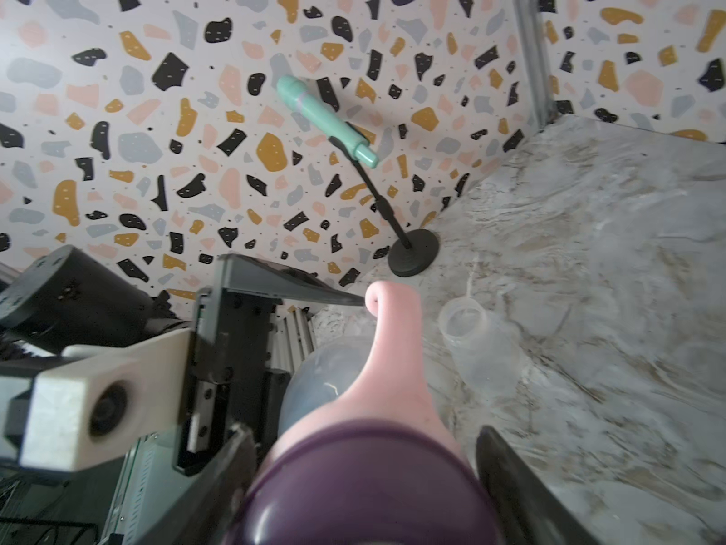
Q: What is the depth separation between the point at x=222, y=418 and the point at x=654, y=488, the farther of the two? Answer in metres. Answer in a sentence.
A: The point at x=654, y=488 is more remote from the camera than the point at x=222, y=418 by 0.106 m.
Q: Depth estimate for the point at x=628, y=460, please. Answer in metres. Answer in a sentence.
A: Along the camera's viewing axis, the point at x=628, y=460 is 0.303 m out.
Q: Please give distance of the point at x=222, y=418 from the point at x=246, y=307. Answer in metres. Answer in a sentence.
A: Measured in 3D, the distance from the point at x=222, y=418 to the point at x=246, y=307 is 0.060 m.
